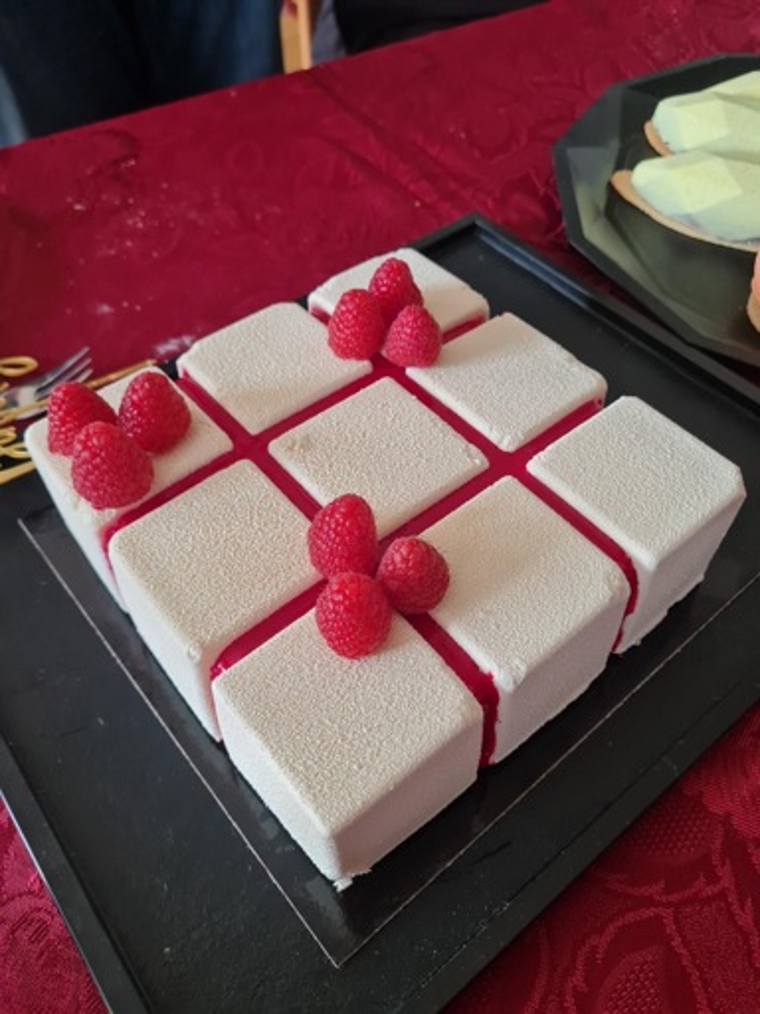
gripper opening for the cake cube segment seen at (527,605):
5.6 cm
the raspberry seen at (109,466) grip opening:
2.3 cm
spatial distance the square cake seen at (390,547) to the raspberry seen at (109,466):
8.9 cm
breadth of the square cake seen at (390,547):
16.8 cm
